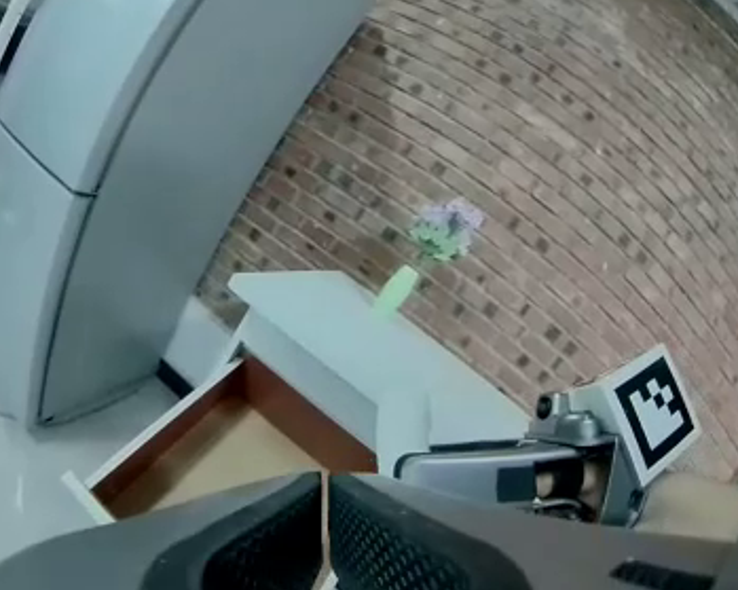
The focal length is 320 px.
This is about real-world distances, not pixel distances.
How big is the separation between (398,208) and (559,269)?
1.709 feet

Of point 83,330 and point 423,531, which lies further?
point 83,330

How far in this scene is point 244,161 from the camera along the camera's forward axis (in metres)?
0.829

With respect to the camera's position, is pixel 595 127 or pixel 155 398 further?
pixel 155 398

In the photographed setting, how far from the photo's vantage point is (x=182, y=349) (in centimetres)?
107.2

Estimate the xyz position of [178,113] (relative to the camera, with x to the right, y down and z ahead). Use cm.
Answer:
(-36.5, -37.1, 52.1)

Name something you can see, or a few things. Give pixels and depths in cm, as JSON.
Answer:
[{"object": "open wooden desk drawer", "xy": [199, 455], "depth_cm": 42.4}, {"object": "grey cabinet", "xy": [142, 102], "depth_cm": 43.3}]

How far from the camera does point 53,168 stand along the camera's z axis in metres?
0.402

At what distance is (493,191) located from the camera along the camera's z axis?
3.020 ft

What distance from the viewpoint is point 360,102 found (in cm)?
94.2

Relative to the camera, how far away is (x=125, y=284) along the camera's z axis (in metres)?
0.670

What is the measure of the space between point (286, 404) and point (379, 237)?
24.60 inches

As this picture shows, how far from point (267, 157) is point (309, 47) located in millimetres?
344

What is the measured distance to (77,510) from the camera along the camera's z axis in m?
0.498

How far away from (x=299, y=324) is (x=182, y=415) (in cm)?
21.1

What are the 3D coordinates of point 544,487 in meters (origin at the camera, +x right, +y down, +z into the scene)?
(0.108, 0.112, 0.163)

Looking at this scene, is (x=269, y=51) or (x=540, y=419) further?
(x=269, y=51)

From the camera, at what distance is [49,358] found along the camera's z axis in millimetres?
524
